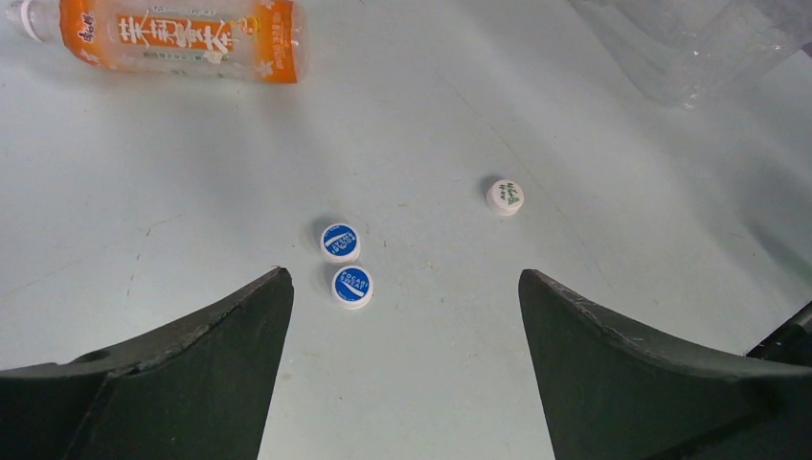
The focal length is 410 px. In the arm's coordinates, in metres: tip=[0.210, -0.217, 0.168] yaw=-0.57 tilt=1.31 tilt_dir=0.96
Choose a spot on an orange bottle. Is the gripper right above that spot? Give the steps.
Orange bottle: at (232, 38)
Spot straight below the gripper: (371, 346)
Offset right in the image ~ -0.118 m
Offset up in the image ~ 0.221 m
Image right, in the arm's axes = (cos(yaw), sin(yaw)) = (cos(-0.57), sin(-0.57)) = (0.842, -0.540)
Image up, in the arm's axes = (-sin(yaw), cos(yaw)) = (0.540, 0.842)
Move = offset right * image right + offset up * image up = -0.118 * (0.842, -0.540) + 0.221 * (0.540, 0.842) = (0.020, 0.250) m
Goal = tip + move = (0.210, -0.217) + (0.020, 0.250) = (0.230, 0.033) m
Distance to move = sqrt(0.020**2 + 0.250**2) = 0.251 m
Lined up (within 0.02 m)? 0.251 >= 0.02, so no
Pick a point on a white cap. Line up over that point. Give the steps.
White cap: at (506, 195)
Spot straight below the gripper: (371, 346)
Offset right in the image ~ 0.108 m
Offset up in the image ~ 0.122 m
Image right, in the arm's axes = (cos(yaw), sin(yaw)) = (cos(-0.57), sin(-0.57)) = (0.842, -0.540)
Image up, in the arm's axes = (-sin(yaw), cos(yaw)) = (0.540, 0.842)
Move = offset right * image right + offset up * image up = 0.108 * (0.842, -0.540) + 0.122 * (0.540, 0.842) = (0.157, 0.044) m
Goal = tip + move = (0.210, -0.217) + (0.157, 0.044) = (0.367, -0.173) m
Distance to move = sqrt(0.157**2 + 0.044**2) = 0.163 m
Lined up to begin with (within 0.02 m)? 0.163 >= 0.02, so no
